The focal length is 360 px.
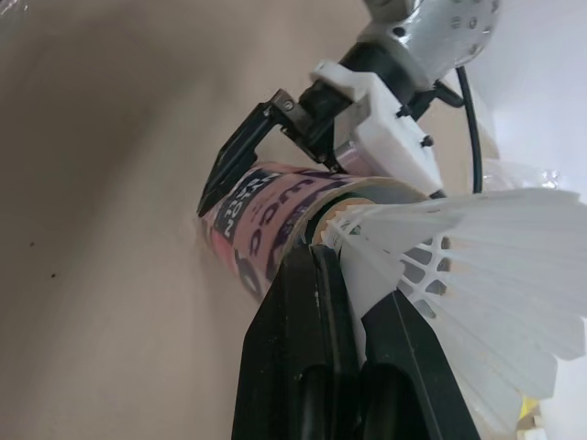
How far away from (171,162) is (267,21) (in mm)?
192

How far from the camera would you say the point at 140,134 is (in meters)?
0.219

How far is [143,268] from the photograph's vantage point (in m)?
0.199

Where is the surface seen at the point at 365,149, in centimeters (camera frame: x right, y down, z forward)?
(2.7, -2.7, 13.6)

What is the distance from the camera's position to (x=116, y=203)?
0.198 m

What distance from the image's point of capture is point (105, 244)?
18.8 centimetres

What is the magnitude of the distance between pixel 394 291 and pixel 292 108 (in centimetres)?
14.1

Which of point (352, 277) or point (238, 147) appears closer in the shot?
point (352, 277)

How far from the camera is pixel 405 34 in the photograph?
17.8 centimetres

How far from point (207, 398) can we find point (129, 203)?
11.9 centimetres

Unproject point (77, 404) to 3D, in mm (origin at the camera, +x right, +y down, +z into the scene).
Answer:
(-99, 83, 160)

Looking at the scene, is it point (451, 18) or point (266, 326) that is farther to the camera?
point (451, 18)

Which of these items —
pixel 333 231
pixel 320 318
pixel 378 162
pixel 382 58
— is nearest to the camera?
pixel 320 318

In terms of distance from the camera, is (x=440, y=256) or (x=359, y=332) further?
(x=440, y=256)

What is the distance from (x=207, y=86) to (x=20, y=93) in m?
0.118

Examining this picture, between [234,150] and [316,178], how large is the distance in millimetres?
71

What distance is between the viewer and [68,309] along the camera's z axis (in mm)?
168

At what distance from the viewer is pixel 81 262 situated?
7.01 inches

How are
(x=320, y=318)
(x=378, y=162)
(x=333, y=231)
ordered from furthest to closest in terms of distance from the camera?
1. (x=378, y=162)
2. (x=333, y=231)
3. (x=320, y=318)

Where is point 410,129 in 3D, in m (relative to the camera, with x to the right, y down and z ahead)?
(0.049, -0.039, 0.152)

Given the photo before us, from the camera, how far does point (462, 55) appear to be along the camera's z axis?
188 mm

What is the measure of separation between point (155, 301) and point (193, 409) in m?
0.063

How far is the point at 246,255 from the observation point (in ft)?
0.434
